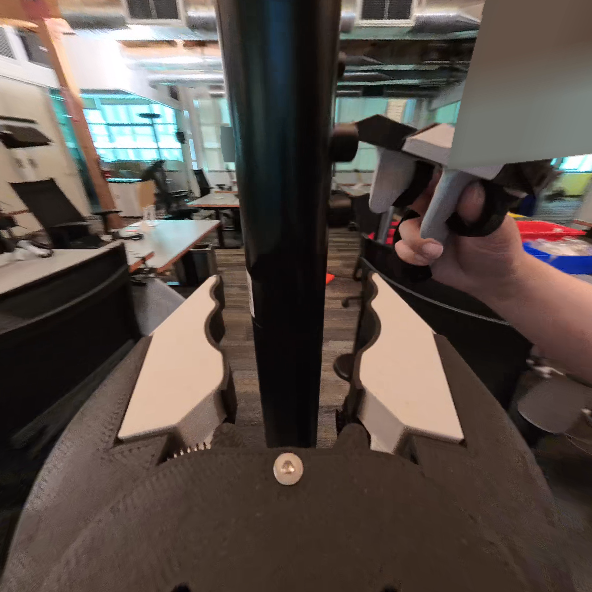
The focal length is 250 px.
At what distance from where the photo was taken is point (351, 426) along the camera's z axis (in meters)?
0.061

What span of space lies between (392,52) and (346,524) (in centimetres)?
695.4

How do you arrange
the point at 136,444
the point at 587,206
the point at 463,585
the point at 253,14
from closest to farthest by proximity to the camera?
1. the point at 463,585
2. the point at 136,444
3. the point at 253,14
4. the point at 587,206

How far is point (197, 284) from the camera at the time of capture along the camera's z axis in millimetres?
2749

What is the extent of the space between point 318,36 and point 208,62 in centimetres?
687.1

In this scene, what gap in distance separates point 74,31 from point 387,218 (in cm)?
487.1

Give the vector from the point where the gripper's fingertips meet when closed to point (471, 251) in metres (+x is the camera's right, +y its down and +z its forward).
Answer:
(0.148, -0.023, 0.055)

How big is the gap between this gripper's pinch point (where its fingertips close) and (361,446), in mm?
109

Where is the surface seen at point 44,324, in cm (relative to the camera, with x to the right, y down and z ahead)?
(-55.6, 6.4, 54.9)

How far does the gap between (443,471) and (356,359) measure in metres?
0.034

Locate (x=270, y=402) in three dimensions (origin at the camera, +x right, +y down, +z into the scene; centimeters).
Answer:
(-2.0, 8.5, 19.7)

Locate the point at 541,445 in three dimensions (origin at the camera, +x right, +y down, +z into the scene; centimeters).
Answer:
(121.6, 73.9, 123.2)

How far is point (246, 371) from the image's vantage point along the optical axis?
5.393 ft

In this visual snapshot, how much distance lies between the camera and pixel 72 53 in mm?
4206

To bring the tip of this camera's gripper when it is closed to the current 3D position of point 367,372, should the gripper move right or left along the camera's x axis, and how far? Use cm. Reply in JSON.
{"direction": "right", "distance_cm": 2.2}

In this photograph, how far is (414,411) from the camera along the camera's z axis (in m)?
0.064

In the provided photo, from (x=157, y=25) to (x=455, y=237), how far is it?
4.522 meters

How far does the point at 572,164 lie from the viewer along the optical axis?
14.769 feet

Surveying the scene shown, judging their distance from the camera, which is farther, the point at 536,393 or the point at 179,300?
the point at 179,300

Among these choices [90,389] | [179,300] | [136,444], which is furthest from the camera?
[179,300]

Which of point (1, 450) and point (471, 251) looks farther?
point (1, 450)

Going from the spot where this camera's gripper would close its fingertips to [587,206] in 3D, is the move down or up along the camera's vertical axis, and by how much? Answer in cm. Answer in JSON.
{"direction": "up", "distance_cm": 158.5}

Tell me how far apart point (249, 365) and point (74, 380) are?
1.028 m

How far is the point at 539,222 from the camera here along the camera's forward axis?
1.583 m

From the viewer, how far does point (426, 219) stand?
0.558 feet

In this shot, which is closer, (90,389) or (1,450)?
(1,450)

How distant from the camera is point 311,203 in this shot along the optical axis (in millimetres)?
124
